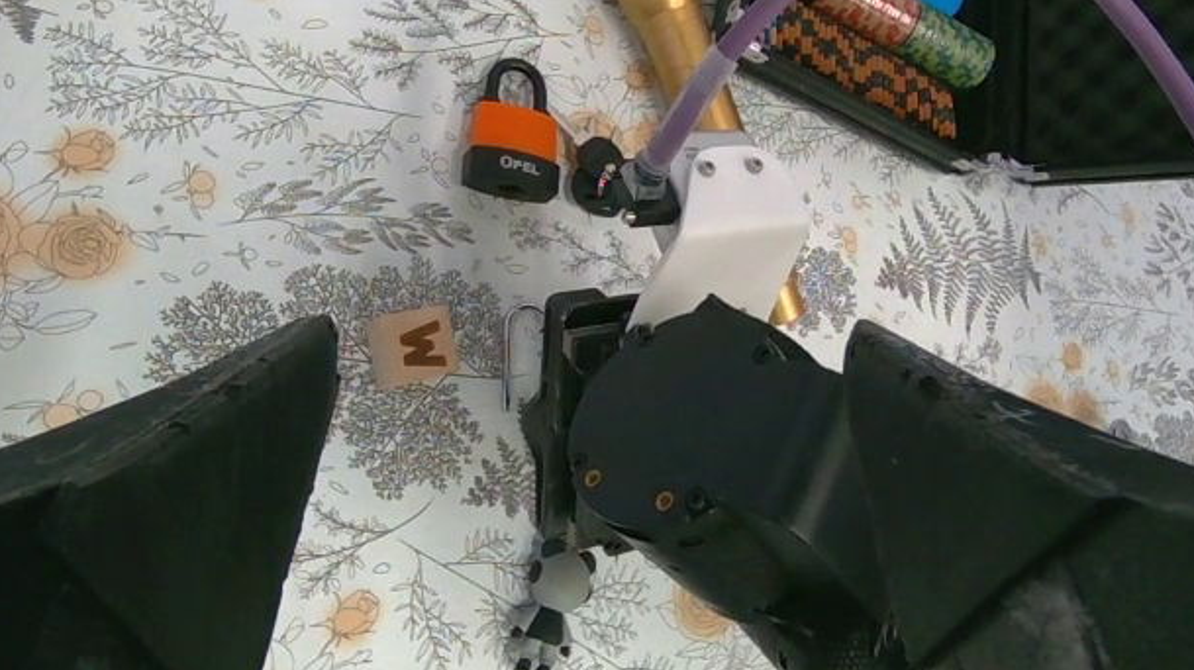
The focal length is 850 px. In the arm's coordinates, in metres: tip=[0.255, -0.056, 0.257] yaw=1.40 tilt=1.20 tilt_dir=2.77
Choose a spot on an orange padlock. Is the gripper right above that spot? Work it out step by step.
Orange padlock: at (512, 149)
Going straight down, the gripper lands at: (331, 410)
Offset right in the picture ≈ 0.069 m
Offset up in the picture ≈ 0.123 m
Picture right, in the arm's axes = (cos(yaw), sin(yaw)) = (cos(1.40), sin(1.40)) = (0.170, 0.985)
Picture up, in the arm's axes = (-sin(yaw), cos(yaw)) = (-0.985, 0.170)
Move = offset right × picture right + offset up × picture up = 0.069 × (0.170, 0.985) + 0.123 × (-0.985, 0.170) = (-0.109, 0.089) m
New position = tip + move = (0.255, -0.056) + (-0.109, 0.089) = (0.146, 0.033) m
Length of the move = √((-0.109)² + 0.089²) = 0.141 m
Lined up (within 0.02 m)? 0.141 ≥ 0.02, so no
